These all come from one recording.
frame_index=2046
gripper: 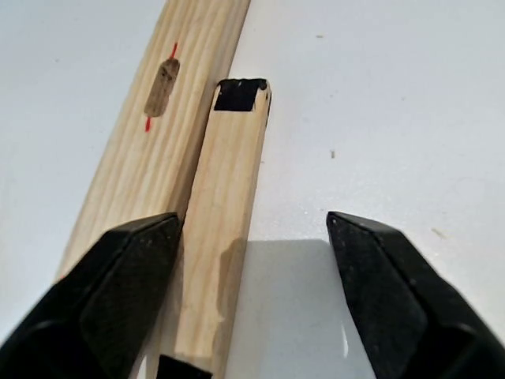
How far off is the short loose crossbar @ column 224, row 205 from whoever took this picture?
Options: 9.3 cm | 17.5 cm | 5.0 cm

9.3 cm

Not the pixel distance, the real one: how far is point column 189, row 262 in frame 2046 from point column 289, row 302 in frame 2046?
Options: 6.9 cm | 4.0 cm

4.0 cm

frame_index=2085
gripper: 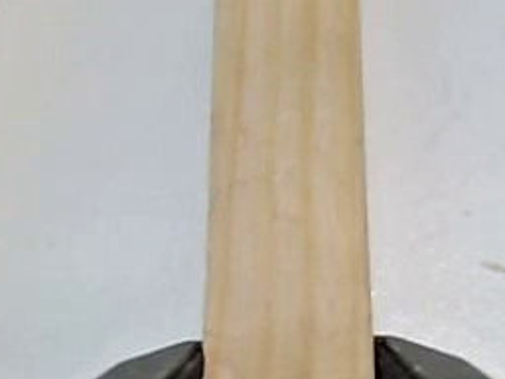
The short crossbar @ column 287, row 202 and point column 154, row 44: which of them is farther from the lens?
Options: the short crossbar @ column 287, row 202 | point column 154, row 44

point column 154, row 44

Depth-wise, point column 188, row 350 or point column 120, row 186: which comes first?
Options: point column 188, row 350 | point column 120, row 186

point column 188, row 350

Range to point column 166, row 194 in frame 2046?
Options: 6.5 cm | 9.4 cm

9.4 cm

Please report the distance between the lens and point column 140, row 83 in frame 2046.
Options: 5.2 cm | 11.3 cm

11.3 cm

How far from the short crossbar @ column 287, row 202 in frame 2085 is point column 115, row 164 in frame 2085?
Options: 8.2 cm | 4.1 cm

4.1 cm

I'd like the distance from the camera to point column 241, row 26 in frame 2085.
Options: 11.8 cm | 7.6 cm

11.8 cm

